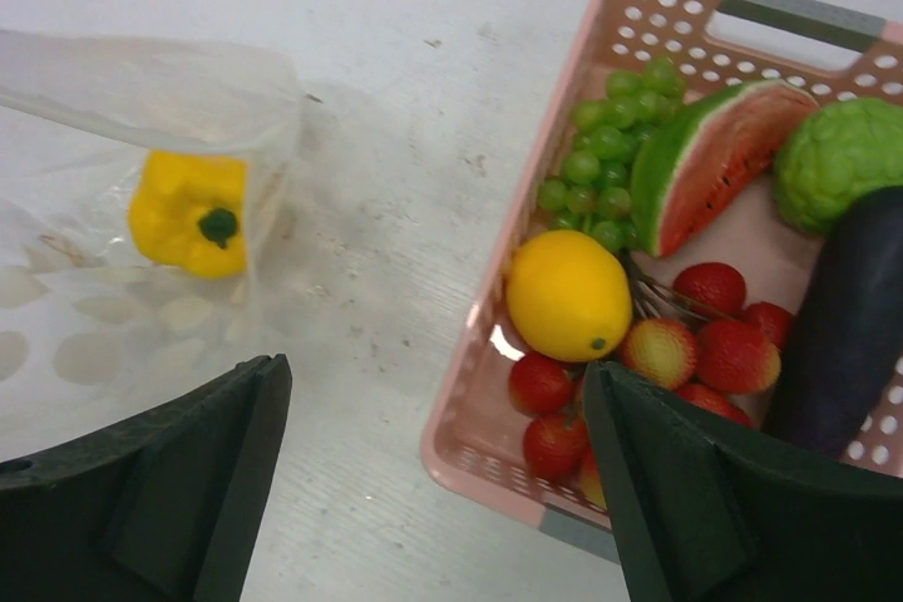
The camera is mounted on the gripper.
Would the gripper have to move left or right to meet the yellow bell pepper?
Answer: Left.
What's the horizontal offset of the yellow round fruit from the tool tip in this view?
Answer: 0.063 m right.
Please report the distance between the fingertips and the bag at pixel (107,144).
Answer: Around 0.365 m.
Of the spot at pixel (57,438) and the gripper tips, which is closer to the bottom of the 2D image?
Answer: The spot at pixel (57,438).
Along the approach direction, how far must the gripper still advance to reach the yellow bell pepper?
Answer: Around 0.145 m.
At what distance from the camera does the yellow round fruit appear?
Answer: Around 0.272 m.
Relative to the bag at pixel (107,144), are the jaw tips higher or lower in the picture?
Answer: Lower.
